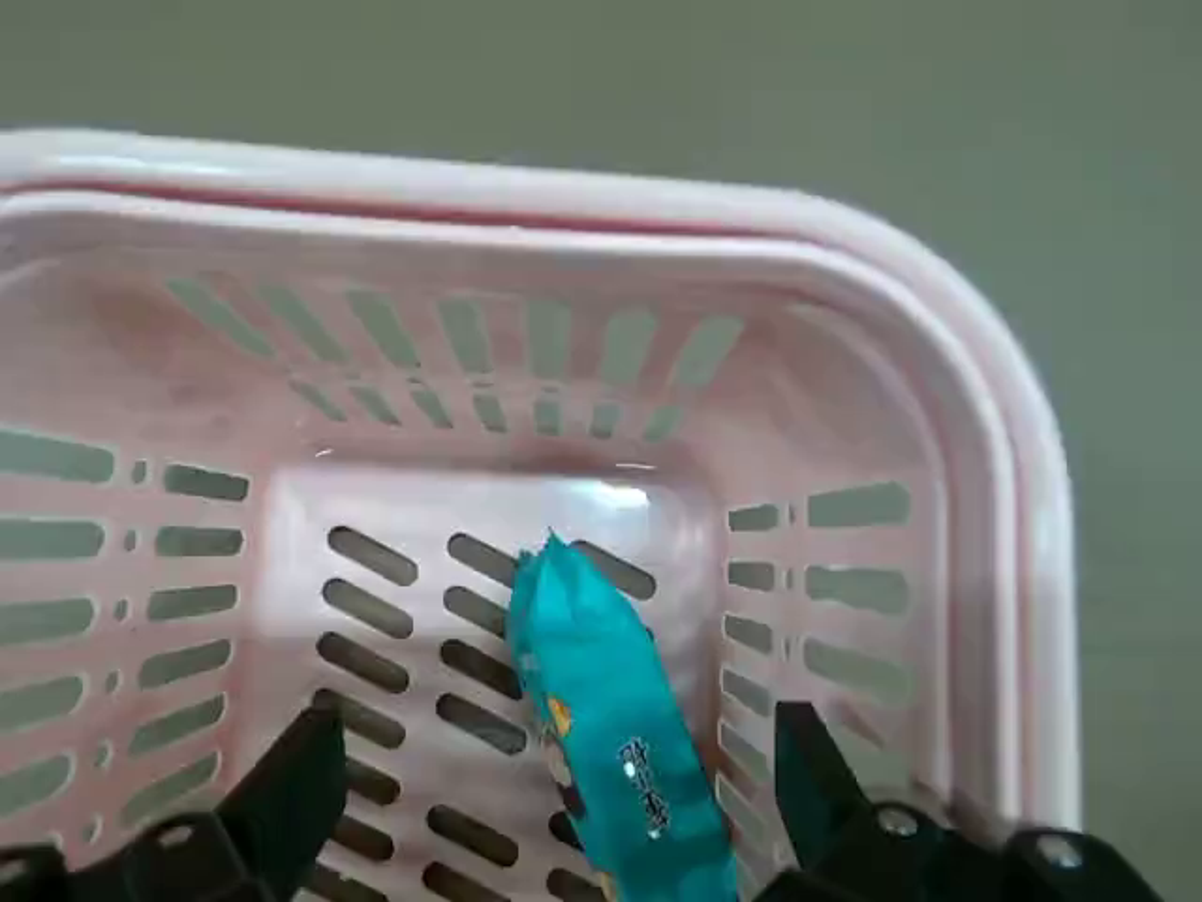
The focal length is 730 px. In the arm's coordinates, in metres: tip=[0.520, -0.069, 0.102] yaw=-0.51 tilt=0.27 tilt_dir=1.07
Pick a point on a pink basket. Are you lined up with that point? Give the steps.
Pink basket: at (902, 472)
Going straight down, the gripper lands at: (574, 674)
Gap right in the picture ≈ 0.058 m
Gap up in the picture ≈ 0.045 m
Picture right, in the arm's axes = (cos(yaw), sin(yaw)) = (cos(-0.51), sin(-0.51)) = (0.873, -0.488)
Picture up, in the arm's axes = (-sin(yaw), cos(yaw)) = (0.488, 0.873)
Move = gap right × picture right + gap up × picture up = 0.058 × (0.873, -0.488) + 0.045 × (0.488, 0.873) = (0.073, 0.011) m
Target = tip + move = (0.520, -0.069) + (0.073, 0.011) = (0.593, -0.058) m
Length of the move = √(0.073² + 0.011²) = 0.074 m
Lined up (within 0.02 m)? 0.074 ≥ 0.02, so no
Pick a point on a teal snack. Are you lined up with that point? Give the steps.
Teal snack: at (611, 733)
Going straight down, the gripper lands at: (574, 674)
Gap right in the picture ≈ 0.011 m
Gap up in the picture ≈ -0.017 m
Picture right, in the arm's axes = (cos(yaw), sin(yaw)) = (cos(-0.51), sin(-0.51)) = (0.873, -0.488)
Picture up, in the arm's axes = (-sin(yaw), cos(yaw)) = (0.488, 0.873)
Move = gap right × picture right + gap up × picture up = 0.011 × (0.873, -0.488) + (-0.017) × (0.488, 0.873) = (0.001, -0.020) m
Target = tip + move = (0.520, -0.069) + (0.001, -0.020) = (0.521, -0.089) m
Length of the move = √(0.001² + (-0.020)²) = 0.02002 m
Lined up (within 0.02 m)? 0.02002 ≥ 0.02, so no
